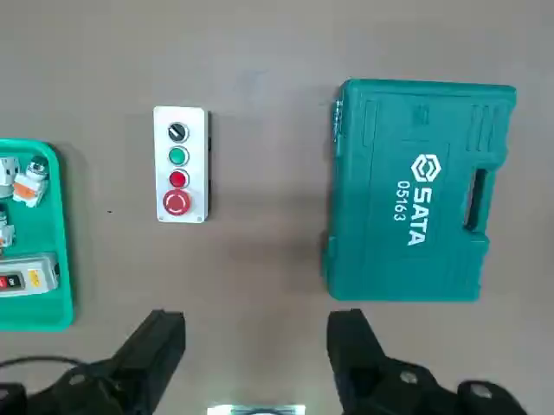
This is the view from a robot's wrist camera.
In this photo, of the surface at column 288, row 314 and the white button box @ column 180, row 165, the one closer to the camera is the white button box @ column 180, row 165.
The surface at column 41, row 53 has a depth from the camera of 508mm.
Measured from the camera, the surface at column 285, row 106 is 536mm away.
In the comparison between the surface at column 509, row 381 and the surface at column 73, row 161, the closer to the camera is the surface at column 73, row 161.
